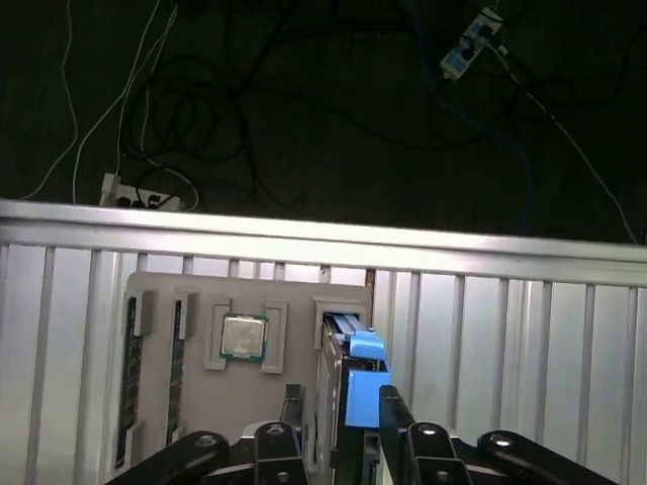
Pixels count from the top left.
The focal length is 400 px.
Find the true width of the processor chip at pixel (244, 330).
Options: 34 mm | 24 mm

34 mm

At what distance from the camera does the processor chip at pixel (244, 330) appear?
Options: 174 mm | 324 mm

324 mm

